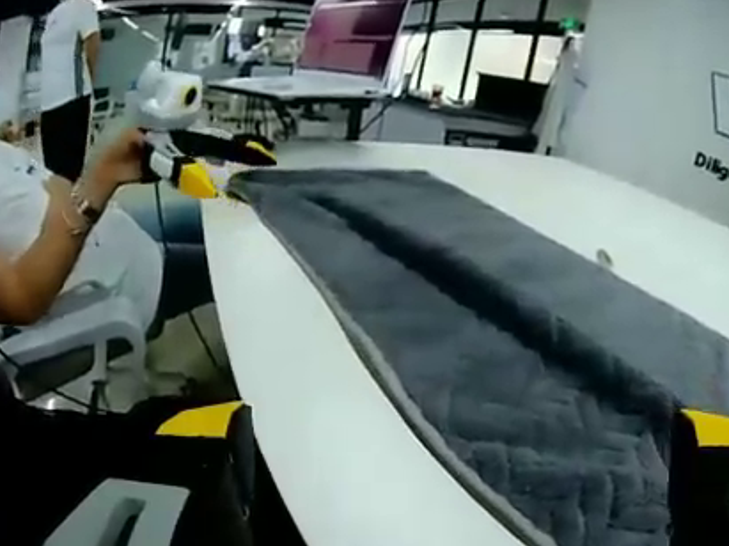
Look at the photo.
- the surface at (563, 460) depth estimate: 15 centimeters
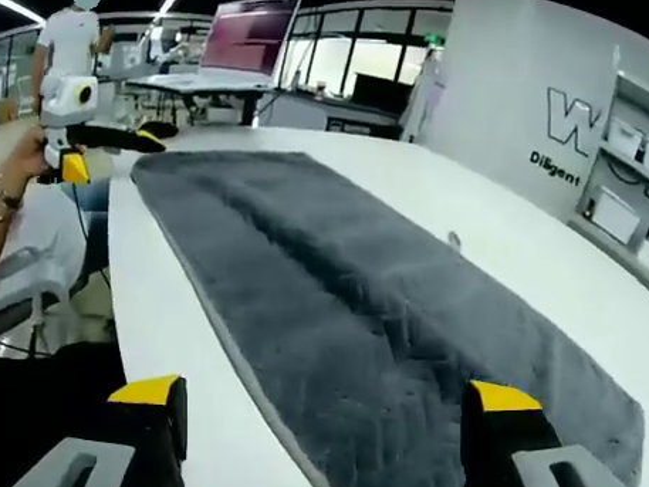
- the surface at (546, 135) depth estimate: 198 centimeters
